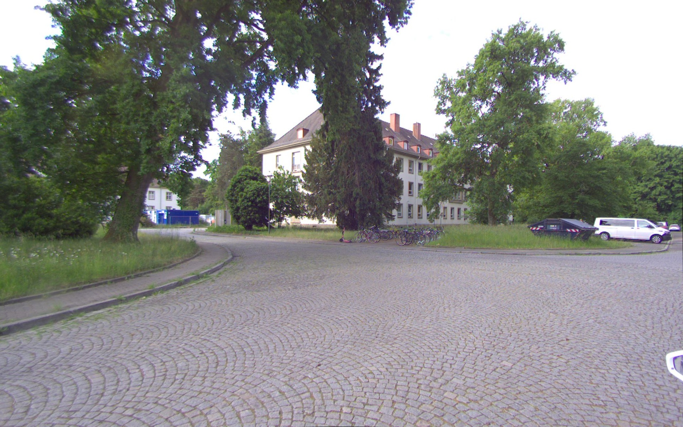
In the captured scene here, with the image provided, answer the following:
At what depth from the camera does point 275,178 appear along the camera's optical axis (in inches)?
1477

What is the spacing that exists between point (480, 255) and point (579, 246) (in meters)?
9.68

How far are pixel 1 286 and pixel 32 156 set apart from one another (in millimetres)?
8760

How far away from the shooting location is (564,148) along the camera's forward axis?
46565mm

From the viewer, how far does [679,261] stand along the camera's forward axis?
39.9 ft

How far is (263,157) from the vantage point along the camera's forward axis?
2196 inches

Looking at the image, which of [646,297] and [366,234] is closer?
[646,297]

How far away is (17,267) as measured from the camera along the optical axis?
6.87m

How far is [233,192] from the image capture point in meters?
36.1

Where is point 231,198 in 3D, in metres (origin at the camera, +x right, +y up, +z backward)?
(-11.78, 1.80, -36.46)

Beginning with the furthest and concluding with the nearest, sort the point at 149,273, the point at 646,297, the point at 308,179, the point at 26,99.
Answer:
1. the point at 308,179
2. the point at 26,99
3. the point at 149,273
4. the point at 646,297

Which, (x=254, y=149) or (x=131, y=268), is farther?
(x=254, y=149)

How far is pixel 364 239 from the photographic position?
24269 mm

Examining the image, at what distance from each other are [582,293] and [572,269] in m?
3.70

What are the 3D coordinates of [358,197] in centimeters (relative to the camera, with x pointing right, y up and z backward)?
(122, 150, -2993)

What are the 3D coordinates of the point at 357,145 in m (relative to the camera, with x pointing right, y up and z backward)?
(1.19, 5.89, -30.46)

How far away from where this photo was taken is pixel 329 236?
87.2ft

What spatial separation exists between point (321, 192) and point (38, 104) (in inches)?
911

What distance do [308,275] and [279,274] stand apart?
835 millimetres

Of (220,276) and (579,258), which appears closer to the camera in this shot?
(220,276)

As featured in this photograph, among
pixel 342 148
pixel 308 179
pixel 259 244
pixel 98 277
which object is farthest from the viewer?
pixel 308 179

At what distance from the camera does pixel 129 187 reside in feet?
52.7

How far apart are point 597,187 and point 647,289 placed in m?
48.3
